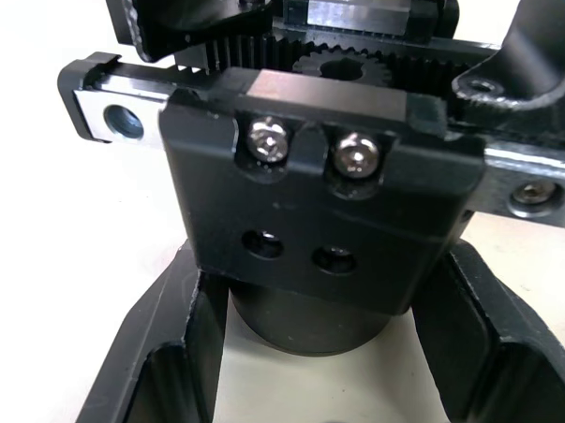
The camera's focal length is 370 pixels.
The depth of the surface at (215,353) is 72mm.
Looking through the camera, the surface at (214,301) is about 71mm away.
The distance of the surface at (485,273) from the surface at (231,14) is about 63mm.
The Euclidean distance from the surface at (215,353) to the surface at (214,301) measures 10mm.
